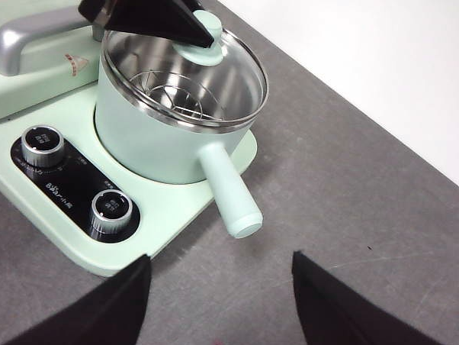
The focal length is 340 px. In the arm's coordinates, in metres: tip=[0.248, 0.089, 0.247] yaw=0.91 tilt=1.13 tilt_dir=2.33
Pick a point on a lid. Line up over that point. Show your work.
Lid: at (200, 80)
Spot straight below the gripper: below the image
Error right in the image ≈ 0.007 m
Error up in the image ≈ 0.268 m
Image right, in the arm's axes = (cos(yaw), sin(yaw)) = (cos(0.91), sin(0.91)) = (0.614, 0.790)
Image up, in the arm's axes = (-sin(yaw), cos(yaw)) = (-0.790, 0.614)
Move = error right × image right + error up × image up = 0.007 × (0.614, 0.790) + 0.268 × (-0.790, 0.614) = (-0.207, 0.170) m
New position = tip + move = (0.248, 0.089) + (-0.207, 0.170) = (0.041, 0.259) m
Length of the move = √((-0.207)² + 0.170²) = 0.268 m
Lined up before the move (within 0.02 m)? 0.268 ≥ 0.02, so no
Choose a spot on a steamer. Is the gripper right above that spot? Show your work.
Steamer: at (162, 137)
Spot straight below the gripper: below the image
Error right in the image ≈ -0.022 m
Error up in the image ≈ 0.164 m
Image right, in the arm's axes = (cos(yaw), sin(yaw)) = (cos(0.91), sin(0.91)) = (0.614, 0.790)
Image up, in the arm's axes = (-sin(yaw), cos(yaw)) = (-0.790, 0.614)
Move = error right × image right + error up × image up = -0.022 × (0.614, 0.790) + 0.164 × (-0.790, 0.614) = (-0.143, 0.083) m
New position = tip + move = (0.248, 0.089) + (-0.143, 0.083) = (0.105, 0.172) m
Length of the move = √((-0.143)² + 0.083²) = 0.165 m
Lined up (within 0.02 m)? 0.165 ≥ 0.02, so no
